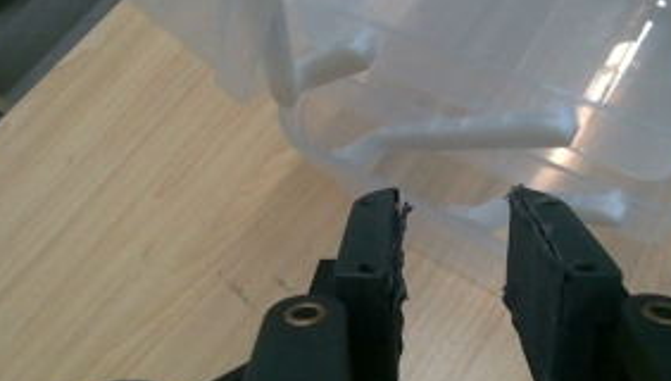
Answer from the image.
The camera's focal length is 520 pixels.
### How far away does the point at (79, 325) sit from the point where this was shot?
~343 mm.

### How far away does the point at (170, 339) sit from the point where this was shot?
~317 mm.

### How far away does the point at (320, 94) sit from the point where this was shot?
~362 mm.

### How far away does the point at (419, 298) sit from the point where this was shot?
~275 mm.

